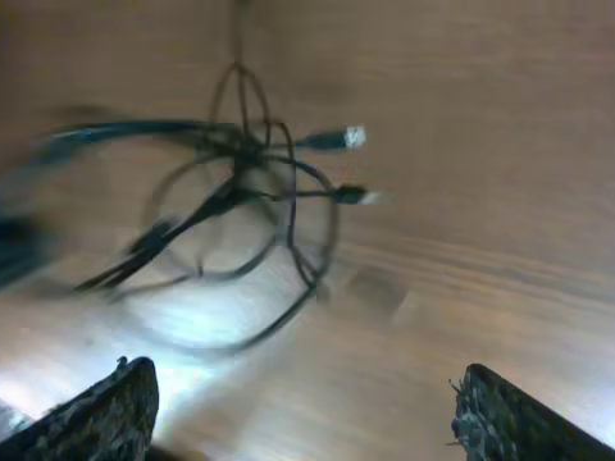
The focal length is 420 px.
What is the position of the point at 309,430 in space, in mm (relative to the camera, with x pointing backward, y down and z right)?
(-442, 213, 2)

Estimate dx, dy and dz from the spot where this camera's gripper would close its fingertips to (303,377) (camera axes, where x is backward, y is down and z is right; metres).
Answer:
(-0.341, 0.119, -0.006)

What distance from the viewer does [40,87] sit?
585mm

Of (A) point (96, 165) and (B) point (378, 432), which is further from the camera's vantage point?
(A) point (96, 165)

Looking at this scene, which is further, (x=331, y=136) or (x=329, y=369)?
(x=329, y=369)

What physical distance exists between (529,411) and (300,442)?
432mm

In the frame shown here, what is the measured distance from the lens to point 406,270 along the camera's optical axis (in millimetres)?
367

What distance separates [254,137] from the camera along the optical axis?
1.397ft

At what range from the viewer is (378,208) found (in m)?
0.37

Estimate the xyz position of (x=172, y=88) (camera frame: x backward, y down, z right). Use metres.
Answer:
(-0.470, -0.160, -0.152)

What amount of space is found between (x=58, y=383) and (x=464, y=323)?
2.089 ft

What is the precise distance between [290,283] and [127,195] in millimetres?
252

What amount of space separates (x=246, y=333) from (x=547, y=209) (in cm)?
32.1

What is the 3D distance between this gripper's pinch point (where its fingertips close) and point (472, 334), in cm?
29.3

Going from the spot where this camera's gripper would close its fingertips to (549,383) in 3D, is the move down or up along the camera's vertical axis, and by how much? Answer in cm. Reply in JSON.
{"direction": "down", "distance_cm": 8.6}

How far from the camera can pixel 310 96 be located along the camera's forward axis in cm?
39.0

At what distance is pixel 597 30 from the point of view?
281mm

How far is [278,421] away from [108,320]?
0.941 ft

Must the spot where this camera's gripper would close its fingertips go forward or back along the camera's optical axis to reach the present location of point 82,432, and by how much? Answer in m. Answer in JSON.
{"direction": "back", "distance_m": 0.030}

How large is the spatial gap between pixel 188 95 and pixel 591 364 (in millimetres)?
452

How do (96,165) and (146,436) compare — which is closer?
(146,436)

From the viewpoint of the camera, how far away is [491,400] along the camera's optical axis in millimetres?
78

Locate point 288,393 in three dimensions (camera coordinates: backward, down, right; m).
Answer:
(-0.448, 0.176, -0.020)

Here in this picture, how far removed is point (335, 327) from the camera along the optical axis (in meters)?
0.41

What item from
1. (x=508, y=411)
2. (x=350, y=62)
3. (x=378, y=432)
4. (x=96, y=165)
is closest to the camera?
(x=508, y=411)

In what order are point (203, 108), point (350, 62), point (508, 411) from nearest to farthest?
point (508, 411)
point (350, 62)
point (203, 108)

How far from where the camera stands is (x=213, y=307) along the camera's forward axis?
482mm
